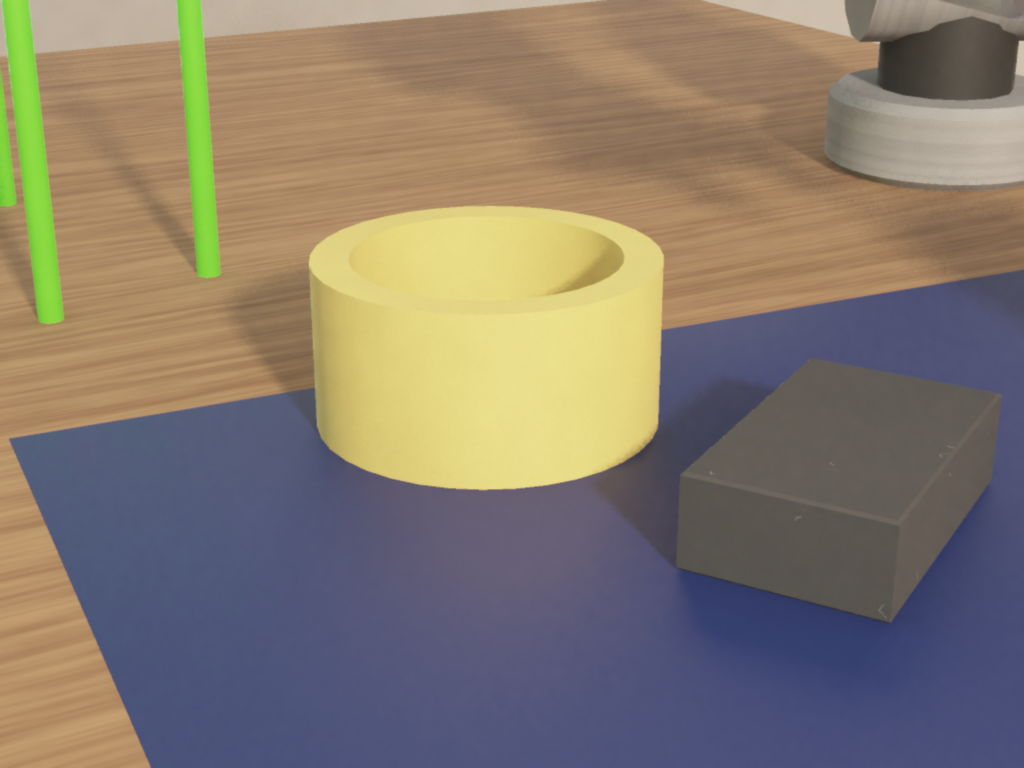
### Estimate the distance from the camera to the surface at (674, 271). Measure in inches.
Looks like 23.5 inches.

### Need the camera-distance difference: the surface at (721, 1) minus the box at (839, 487). Measure in inches.
Around 115.5 inches, I think.

### camera distance: the surface at (702, 445) less than the surface at (871, 606)?
no

### Camera-to-surface at (51, 284) range (inches)?
Looks like 21.4 inches.

### depth check: the surface at (122, 364) vs the surface at (848, 441), which is farther
I think the surface at (122, 364).

